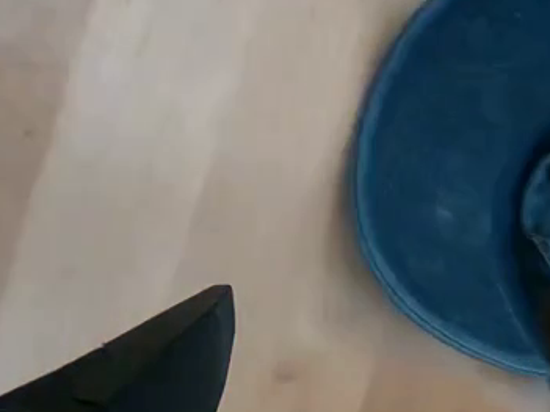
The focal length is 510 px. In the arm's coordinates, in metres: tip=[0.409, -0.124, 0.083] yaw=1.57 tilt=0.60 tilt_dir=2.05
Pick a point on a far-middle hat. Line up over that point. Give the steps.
Far-middle hat: at (505, 168)
Where the gripper would land: (240, 250)
Gap right in the image ≈ 0.120 m
Gap up in the image ≈ 0.030 m
Image right, in the arm's axes = (cos(yaw), sin(yaw)) = (cos(1.57), sin(1.57)) = (0.001, 1.000)
Image up, in the arm's axes = (-sin(yaw), cos(yaw)) = (-1.000, 0.001)
Move = gap right × image right + gap up × image up = 0.120 × (0.001, 1.000) + 0.030 × (-1.000, 0.001) = (-0.030, 0.120) m
Goal = tip + move = (0.409, -0.124) + (-0.030, 0.120) = (0.379, -0.004) m
Length of the move = √((-0.030)² + 0.120²) = 0.124 m
Lined up before moving (within 0.02 m)? 0.124 ≥ 0.02, so no
